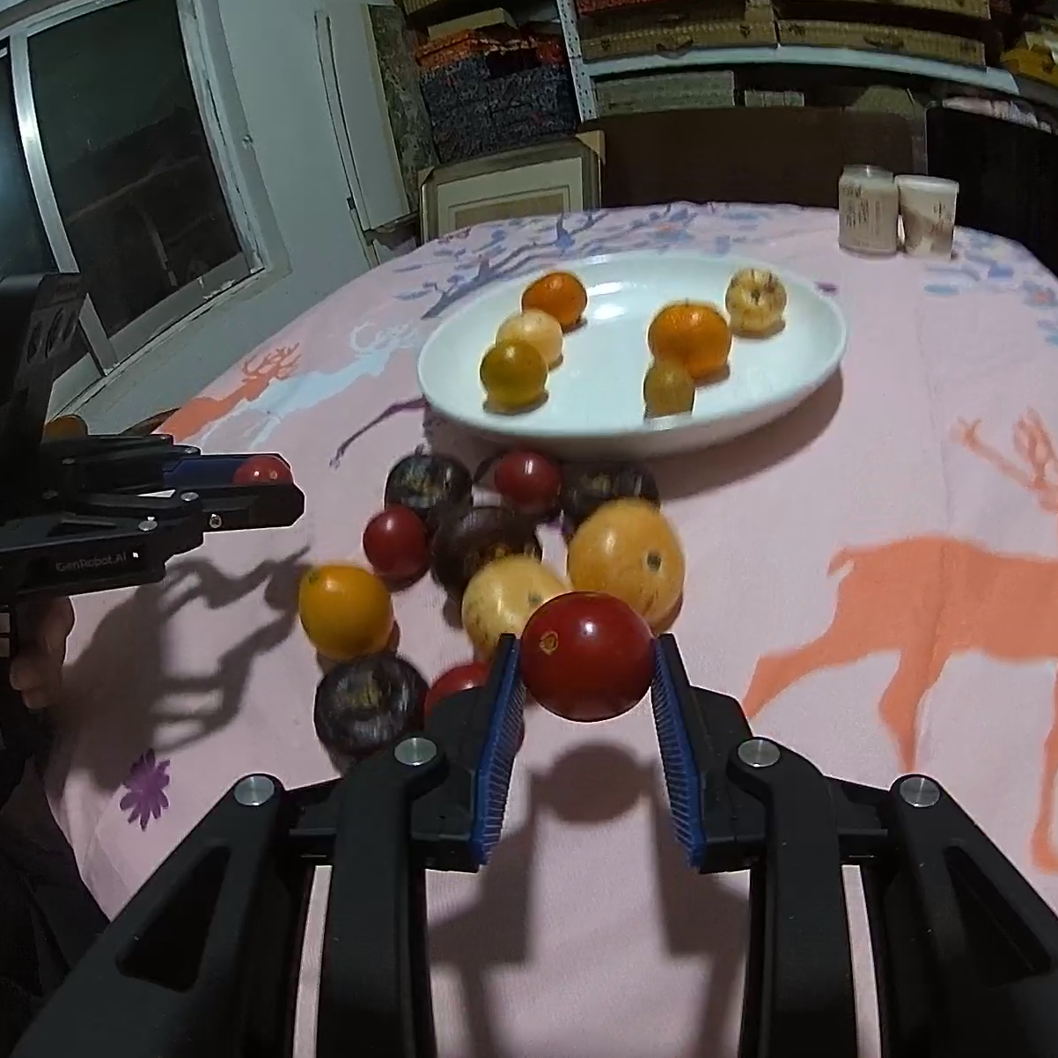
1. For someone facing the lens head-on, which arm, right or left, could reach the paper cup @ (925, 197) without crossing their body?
left
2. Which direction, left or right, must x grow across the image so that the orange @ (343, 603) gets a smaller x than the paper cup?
right
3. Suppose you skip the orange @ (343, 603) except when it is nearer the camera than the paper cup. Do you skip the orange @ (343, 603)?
no
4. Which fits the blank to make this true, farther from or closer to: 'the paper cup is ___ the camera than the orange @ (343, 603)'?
farther from
